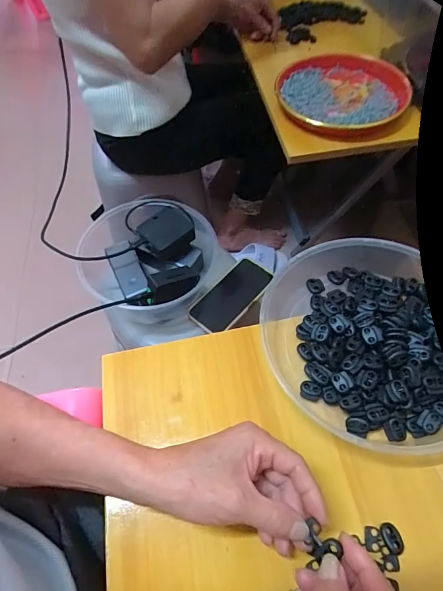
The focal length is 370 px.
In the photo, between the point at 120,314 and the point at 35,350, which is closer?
the point at 120,314

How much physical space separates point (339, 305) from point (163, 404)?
0.22 metres

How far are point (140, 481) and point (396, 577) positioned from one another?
0.22 meters

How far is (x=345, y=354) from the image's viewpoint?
374 millimetres

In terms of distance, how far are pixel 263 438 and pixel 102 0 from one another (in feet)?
2.26

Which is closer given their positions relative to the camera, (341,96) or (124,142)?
(341,96)

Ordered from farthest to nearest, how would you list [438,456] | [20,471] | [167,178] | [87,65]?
[167,178] > [87,65] > [438,456] > [20,471]

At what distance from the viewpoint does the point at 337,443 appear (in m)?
0.34

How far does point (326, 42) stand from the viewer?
2.543 feet

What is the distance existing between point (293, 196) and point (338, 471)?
0.81 m

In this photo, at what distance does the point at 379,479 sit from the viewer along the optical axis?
330 millimetres

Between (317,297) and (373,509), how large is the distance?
213 millimetres

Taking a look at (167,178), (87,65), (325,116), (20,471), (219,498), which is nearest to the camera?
(219,498)

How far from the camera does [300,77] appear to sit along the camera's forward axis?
686mm

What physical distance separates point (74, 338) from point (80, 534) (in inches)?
27.06

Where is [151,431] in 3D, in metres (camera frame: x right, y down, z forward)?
(-0.069, 0.136, 0.369)

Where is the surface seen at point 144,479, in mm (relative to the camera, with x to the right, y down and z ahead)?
(-57, 136, 274)

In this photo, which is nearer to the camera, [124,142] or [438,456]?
[438,456]

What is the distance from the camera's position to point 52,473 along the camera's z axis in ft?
0.98

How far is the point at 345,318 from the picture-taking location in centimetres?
40.1

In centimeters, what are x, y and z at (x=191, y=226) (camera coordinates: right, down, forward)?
(-5.3, -12.1, 65.2)

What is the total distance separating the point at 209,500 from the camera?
26.1 centimetres

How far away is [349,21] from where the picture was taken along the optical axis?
2.768 ft
